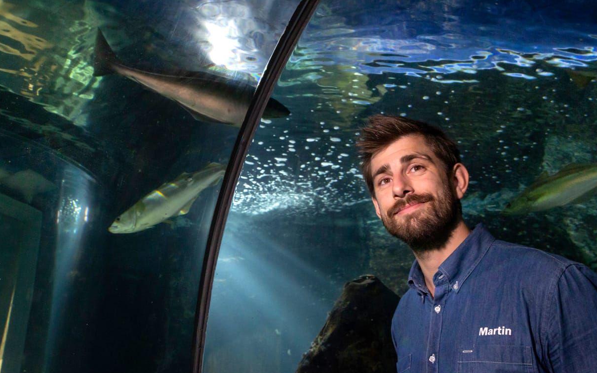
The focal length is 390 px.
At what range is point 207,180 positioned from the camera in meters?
2.52

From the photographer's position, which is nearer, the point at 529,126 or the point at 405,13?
the point at 405,13

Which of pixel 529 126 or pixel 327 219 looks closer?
pixel 529 126

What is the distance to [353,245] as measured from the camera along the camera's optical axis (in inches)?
1064

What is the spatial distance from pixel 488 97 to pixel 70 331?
10.3 m

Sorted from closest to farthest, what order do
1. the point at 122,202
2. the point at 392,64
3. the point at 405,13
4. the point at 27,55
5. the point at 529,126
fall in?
the point at 27,55 < the point at 122,202 < the point at 405,13 < the point at 392,64 < the point at 529,126

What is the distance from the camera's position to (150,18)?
6.62ft

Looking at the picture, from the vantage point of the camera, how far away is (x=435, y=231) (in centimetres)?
236

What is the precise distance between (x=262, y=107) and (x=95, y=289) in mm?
1329

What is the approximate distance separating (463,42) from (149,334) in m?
8.06

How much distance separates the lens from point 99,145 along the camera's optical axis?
210cm

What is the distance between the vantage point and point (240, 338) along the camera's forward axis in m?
42.6

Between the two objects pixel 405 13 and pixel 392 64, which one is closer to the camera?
pixel 405 13

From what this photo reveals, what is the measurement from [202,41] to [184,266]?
4.40 ft

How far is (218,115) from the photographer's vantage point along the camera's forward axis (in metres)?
2.30

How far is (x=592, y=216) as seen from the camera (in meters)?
13.9

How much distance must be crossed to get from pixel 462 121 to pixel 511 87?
191 cm

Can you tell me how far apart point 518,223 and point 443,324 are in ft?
48.9

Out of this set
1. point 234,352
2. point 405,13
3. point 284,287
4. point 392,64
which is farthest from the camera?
point 284,287

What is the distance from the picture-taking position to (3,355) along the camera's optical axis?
5.69ft

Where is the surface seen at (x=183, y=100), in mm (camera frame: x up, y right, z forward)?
(473, -629, 2215)

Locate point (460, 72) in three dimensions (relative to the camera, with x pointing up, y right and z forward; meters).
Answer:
(2.67, 3.81, 9.03)

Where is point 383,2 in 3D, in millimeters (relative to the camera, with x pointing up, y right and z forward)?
(3256, 1513, 6964)
